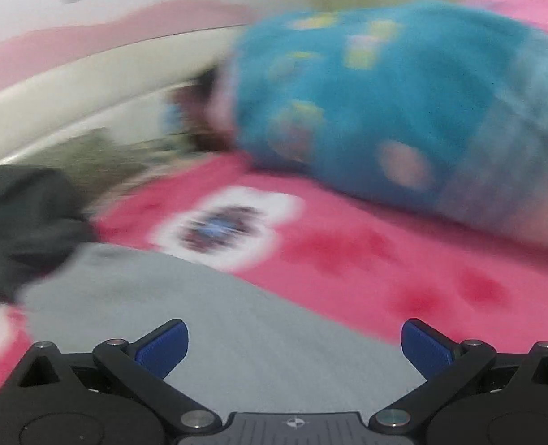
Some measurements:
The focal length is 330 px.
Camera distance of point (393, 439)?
0.048 m

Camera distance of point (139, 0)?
1.003 m

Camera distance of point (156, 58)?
1.059 m

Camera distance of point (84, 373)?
0.071 m

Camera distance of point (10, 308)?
0.426 m

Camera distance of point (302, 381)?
0.235 m

